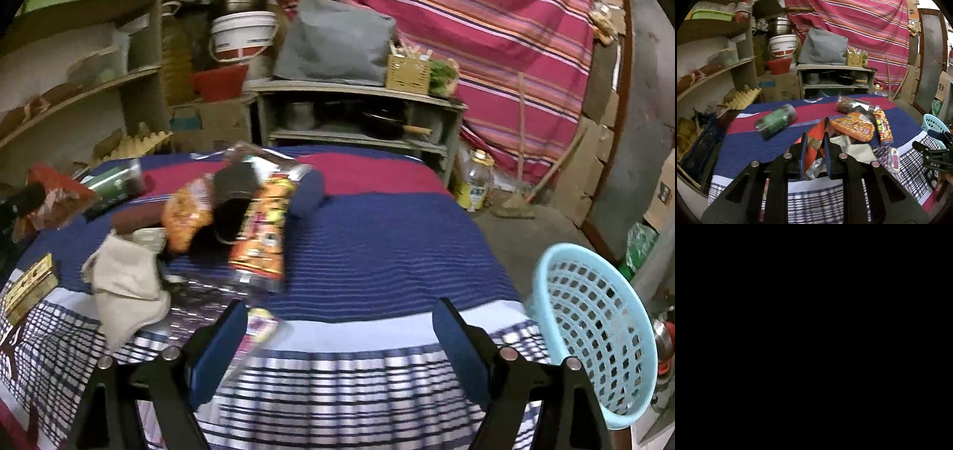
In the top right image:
Measured in 3D, the distance from the long orange wrapper located at (883, 128) to the striped curtain located at (866, 34) is 135.8cm.
Measured across, the green jar located at (775, 121) comes to 5.8cm.
Of the striped curtain located at (866, 34) and the green jar located at (775, 121), the camera is farther from the striped curtain.
Straight-line distance, the orange snack bag located at (853, 128) to the green jar located at (775, 121): 20.8cm.
